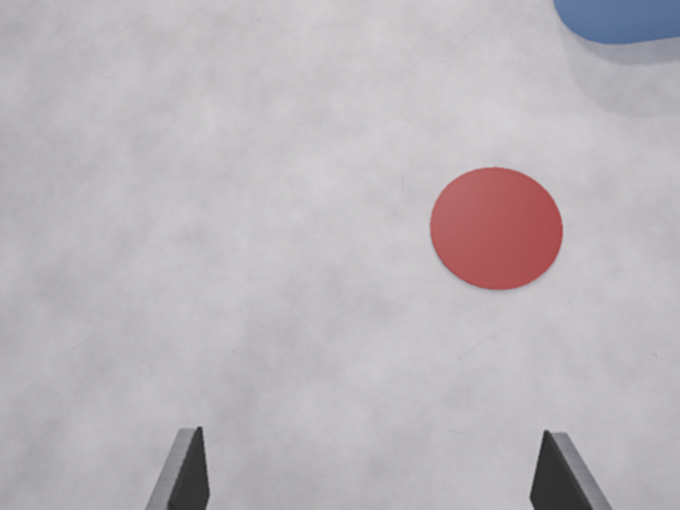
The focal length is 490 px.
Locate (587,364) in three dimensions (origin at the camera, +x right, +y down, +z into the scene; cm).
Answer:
(16.9, 7.5, 33.6)

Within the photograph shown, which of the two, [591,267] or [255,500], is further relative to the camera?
[591,267]

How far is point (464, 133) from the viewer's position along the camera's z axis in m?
0.392

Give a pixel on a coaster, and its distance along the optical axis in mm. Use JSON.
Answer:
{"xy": [496, 229], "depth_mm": 364}

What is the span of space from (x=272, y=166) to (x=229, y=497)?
0.246m

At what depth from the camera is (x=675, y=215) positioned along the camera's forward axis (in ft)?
1.175

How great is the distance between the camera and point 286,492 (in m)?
0.331

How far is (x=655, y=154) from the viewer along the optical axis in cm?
37.2

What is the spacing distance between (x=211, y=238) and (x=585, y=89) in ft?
1.048

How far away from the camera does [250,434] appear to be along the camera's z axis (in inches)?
13.53

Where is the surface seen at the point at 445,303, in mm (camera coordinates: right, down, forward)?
(76, 35, 356)

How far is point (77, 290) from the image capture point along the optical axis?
1.266ft

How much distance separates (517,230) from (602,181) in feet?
0.254

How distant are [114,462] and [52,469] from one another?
0.046 m

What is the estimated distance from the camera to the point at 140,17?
455 mm

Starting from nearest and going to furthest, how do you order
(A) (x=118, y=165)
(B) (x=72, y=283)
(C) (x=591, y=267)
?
(C) (x=591, y=267) < (B) (x=72, y=283) < (A) (x=118, y=165)

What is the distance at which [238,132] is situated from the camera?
412 millimetres

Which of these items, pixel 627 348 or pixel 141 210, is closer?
pixel 627 348
